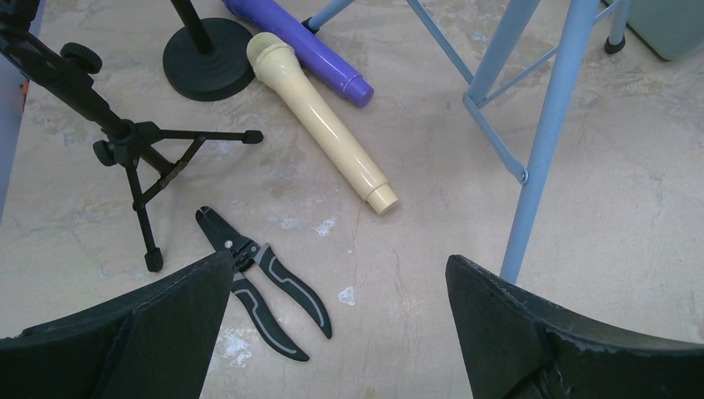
what's the x/y/z offset of the tan microphone from the fingertips in m? camera axes: x right, y down, z forward -> [-0.083, -0.178, 0.223]
